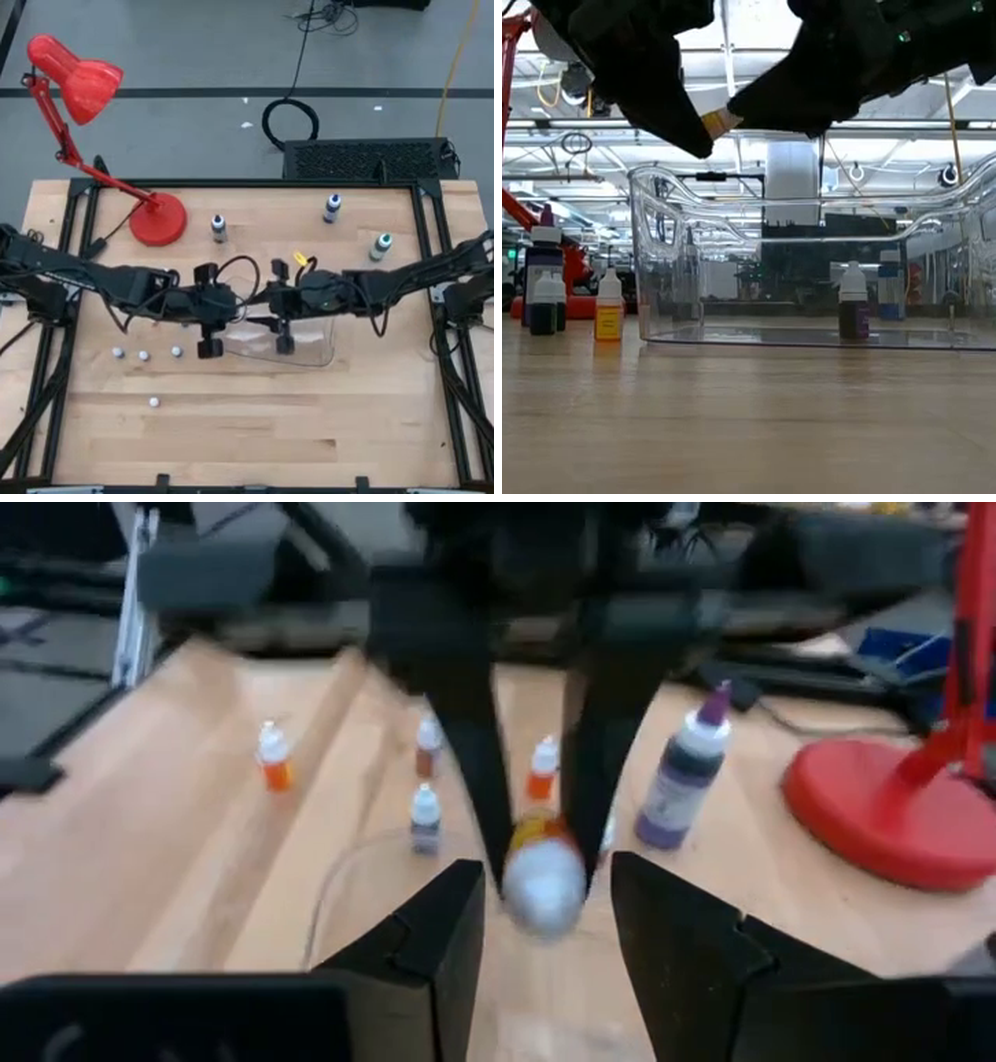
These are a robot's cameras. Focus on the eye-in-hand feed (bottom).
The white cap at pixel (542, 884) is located 0.006 metres from the end effector's fingertips.
